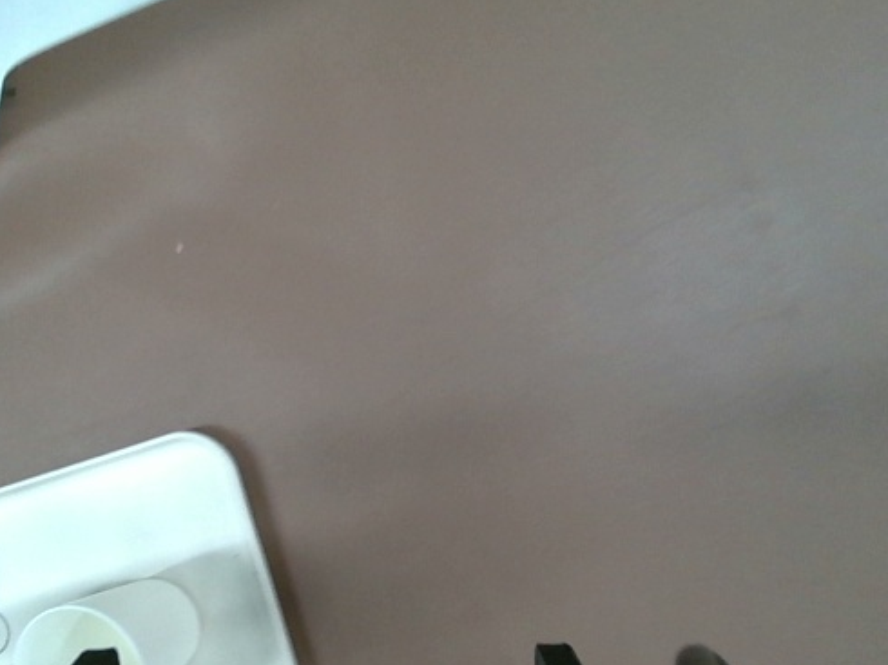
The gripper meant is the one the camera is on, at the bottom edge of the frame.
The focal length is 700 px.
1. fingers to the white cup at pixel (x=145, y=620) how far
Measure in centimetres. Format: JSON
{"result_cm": 23.8}
